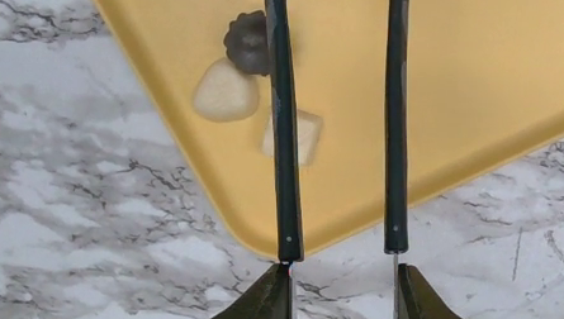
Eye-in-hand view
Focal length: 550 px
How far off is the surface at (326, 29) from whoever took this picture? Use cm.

Approx. 27.8 centimeters.

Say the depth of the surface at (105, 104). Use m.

Approx. 0.302 meters.

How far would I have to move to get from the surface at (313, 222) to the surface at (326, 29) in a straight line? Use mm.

Approx. 100 millimeters.

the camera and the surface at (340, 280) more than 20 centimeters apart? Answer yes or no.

Yes.

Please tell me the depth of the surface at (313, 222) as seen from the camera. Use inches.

Approx. 11.7 inches.

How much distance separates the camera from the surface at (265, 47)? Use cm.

Approx. 26.2 centimeters.

